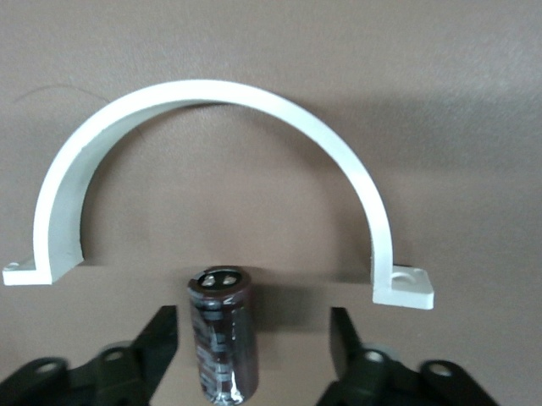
- Estimate the straight-line distance from the gripper tips to the dark capacitor seen at [222, 334]. [centimeters] Digits only.
= 2.0
- How far laterally do the gripper fingers have to travel to be aligned with the white curved bracket seen at [212, 97], in centimeters? Digits only. Count right as positive.
= -1.3
- Report the white curved bracket seen at [212, 97]'s offset above or below the gripper's aim line in the end effector's frame. [centimeters] Digits only. Use signs: + is up.
= 10.7
